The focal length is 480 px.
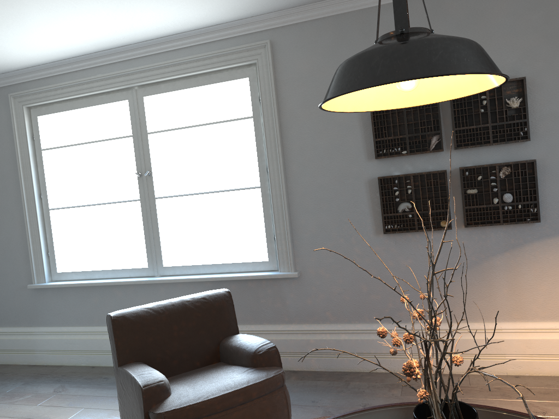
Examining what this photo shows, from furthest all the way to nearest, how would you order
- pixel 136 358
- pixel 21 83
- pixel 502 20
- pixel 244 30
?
pixel 21 83, pixel 244 30, pixel 502 20, pixel 136 358

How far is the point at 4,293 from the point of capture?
4726 mm

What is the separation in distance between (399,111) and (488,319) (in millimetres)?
1573

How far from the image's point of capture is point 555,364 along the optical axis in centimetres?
321

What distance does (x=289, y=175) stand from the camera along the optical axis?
373 centimetres

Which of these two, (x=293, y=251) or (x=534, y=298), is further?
(x=293, y=251)

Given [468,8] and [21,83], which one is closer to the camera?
[468,8]

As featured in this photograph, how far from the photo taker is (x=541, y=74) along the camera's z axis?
3151 mm

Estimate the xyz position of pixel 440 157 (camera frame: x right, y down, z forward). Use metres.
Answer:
(1.13, -0.34, 3.38)

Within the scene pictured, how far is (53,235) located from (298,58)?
2812mm

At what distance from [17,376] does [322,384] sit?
281cm

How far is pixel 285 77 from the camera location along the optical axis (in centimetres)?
368

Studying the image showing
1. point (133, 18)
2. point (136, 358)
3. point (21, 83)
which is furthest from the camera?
point (21, 83)

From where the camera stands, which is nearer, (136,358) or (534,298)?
(136,358)

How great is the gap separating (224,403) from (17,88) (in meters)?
3.64

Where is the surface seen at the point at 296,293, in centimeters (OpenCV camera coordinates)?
(13, 68, 379)

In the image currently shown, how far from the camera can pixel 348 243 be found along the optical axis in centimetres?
363

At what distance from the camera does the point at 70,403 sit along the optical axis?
361 cm

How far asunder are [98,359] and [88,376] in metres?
0.25

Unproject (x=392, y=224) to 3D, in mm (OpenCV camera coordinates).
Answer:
(818, 132, 3511)

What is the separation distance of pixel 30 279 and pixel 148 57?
239cm

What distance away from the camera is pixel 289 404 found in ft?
8.71

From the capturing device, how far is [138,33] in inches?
147
